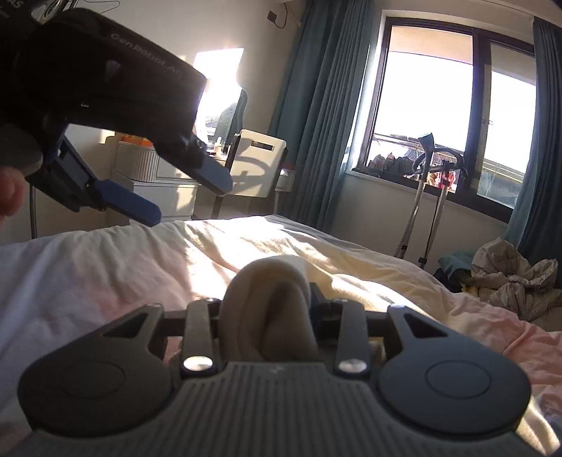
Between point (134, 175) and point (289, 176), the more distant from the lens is point (289, 176).
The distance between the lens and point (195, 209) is 149.6 cm.
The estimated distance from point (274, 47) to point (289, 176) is 107.8 cm.
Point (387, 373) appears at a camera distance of 5.0 cm.
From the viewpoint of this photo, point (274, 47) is 172.1 cm away.
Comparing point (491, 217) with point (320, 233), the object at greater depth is point (491, 217).
